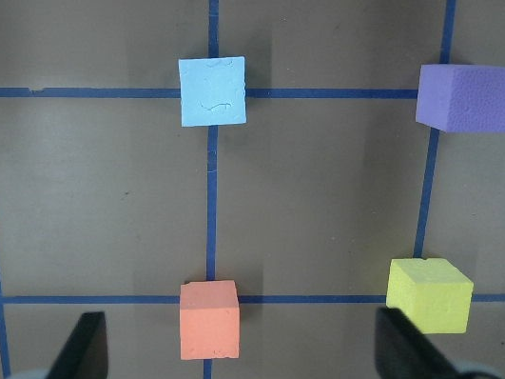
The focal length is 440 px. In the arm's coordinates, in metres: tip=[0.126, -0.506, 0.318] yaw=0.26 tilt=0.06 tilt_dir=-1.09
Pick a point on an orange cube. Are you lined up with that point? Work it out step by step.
Orange cube: at (208, 303)
Spot straight below the gripper: (212, 162)
Offset right in the image ~ -0.008 m
Offset up in the image ~ -0.144 m
Image right, in the arm's axes = (cos(yaw), sin(yaw)) = (cos(0.26), sin(0.26)) = (0.966, 0.257)
Image up, in the arm's axes = (-sin(yaw), cos(yaw)) = (-0.257, 0.966)
Move = offset right * image right + offset up * image up = -0.008 * (0.966, 0.257) + (-0.144) * (-0.257, 0.966) = (0.029, -0.141) m
Goal = tip + move = (0.126, -0.506) + (0.029, -0.141) = (0.155, -0.647) m
Length of the move = sqrt(0.029**2 + (-0.141)**2) = 0.144 m
Lined up (within 0.02 m)? 0.144 >= 0.02, so no
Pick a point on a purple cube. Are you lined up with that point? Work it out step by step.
Purple cube: at (462, 98)
Spot straight below the gripper: (212, 162)
Offset right in the image ~ 0.227 m
Offset up in the image ~ 0.065 m
Image right, in the arm's axes = (cos(yaw), sin(yaw)) = (cos(0.26), sin(0.26)) = (0.966, 0.257)
Image up, in the arm's axes = (-sin(yaw), cos(yaw)) = (-0.257, 0.966)
Move = offset right * image right + offset up * image up = 0.227 * (0.966, 0.257) + 0.065 * (-0.257, 0.966) = (0.203, 0.121) m
Goal = tip + move = (0.126, -0.506) + (0.203, 0.121) = (0.329, -0.385) m
Length of the move = sqrt(0.203**2 + 0.121**2) = 0.236 m
Lined up (within 0.02 m)? 0.236 >= 0.02, so no
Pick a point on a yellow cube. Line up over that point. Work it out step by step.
Yellow cube: at (430, 290)
Spot straight below the gripper: (212, 162)
Offset right in the image ~ 0.219 m
Offset up in the image ~ -0.132 m
Image right, in the arm's axes = (cos(yaw), sin(yaw)) = (cos(0.26), sin(0.26)) = (0.966, 0.257)
Image up, in the arm's axes = (-sin(yaw), cos(yaw)) = (-0.257, 0.966)
Move = offset right * image right + offset up * image up = 0.219 * (0.966, 0.257) + (-0.132) * (-0.257, 0.966) = (0.245, -0.071) m
Goal = tip + move = (0.126, -0.506) + (0.245, -0.071) = (0.371, -0.577) m
Length of the move = sqrt(0.245**2 + (-0.071)**2) = 0.255 m
Lined up to begin with (within 0.02 m)? 0.255 >= 0.02, so no
